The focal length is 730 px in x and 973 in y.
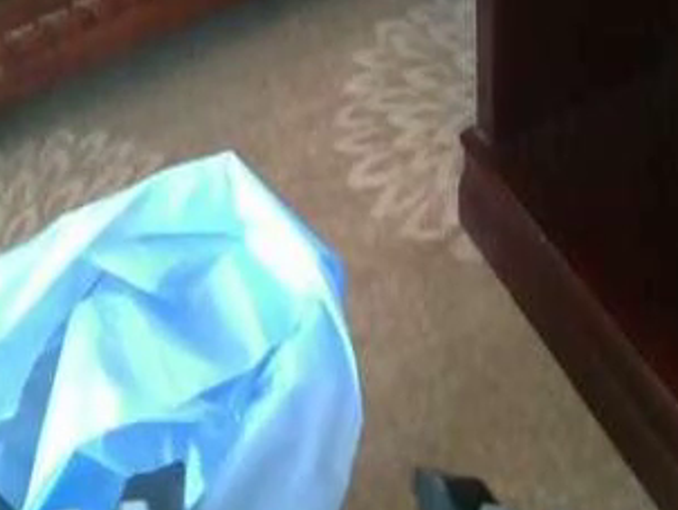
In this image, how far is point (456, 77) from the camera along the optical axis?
837 millimetres

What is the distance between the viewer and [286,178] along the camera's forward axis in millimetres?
776

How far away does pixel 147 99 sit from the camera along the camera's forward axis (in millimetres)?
900

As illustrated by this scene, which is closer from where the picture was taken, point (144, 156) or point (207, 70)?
point (144, 156)

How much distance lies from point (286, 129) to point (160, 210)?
0.605 m

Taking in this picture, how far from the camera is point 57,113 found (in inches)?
36.00

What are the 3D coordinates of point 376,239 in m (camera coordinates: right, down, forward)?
(0.032, -0.011, 0.699)

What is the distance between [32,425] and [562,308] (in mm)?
426

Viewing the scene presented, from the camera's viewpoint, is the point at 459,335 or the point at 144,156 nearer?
the point at 459,335

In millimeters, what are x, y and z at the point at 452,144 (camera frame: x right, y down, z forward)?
(113, -84, 764)

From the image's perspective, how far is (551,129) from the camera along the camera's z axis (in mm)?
634

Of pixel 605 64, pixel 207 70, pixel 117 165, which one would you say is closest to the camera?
pixel 605 64

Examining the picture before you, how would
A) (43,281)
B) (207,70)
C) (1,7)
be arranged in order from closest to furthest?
(43,281) → (1,7) → (207,70)

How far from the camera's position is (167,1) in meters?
0.822

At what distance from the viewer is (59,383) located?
0.211 metres

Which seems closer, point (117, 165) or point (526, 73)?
point (526, 73)

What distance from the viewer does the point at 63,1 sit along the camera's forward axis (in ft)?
2.553

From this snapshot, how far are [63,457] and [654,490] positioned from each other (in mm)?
425

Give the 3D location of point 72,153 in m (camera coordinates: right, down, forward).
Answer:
(-0.323, -0.092, 0.854)

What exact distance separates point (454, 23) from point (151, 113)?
37.7 centimetres

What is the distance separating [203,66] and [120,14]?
0.144m

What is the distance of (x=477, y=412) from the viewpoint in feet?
1.873

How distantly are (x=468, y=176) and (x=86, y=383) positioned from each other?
493 mm
